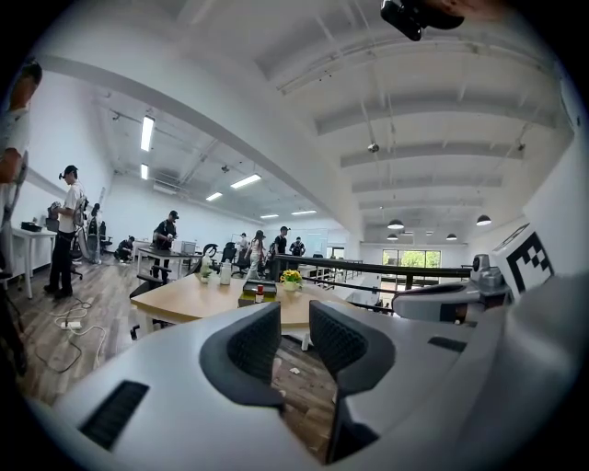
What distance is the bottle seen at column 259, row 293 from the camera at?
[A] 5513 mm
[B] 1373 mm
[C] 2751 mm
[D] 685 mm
D
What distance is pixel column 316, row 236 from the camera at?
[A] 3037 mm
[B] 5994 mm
B
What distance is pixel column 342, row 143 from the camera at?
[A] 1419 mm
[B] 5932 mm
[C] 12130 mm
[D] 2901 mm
D
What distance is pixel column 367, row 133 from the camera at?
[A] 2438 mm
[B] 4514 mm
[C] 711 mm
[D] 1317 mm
A
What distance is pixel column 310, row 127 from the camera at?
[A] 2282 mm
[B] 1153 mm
A
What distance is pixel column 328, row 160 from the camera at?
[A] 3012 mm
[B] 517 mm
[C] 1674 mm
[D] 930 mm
A
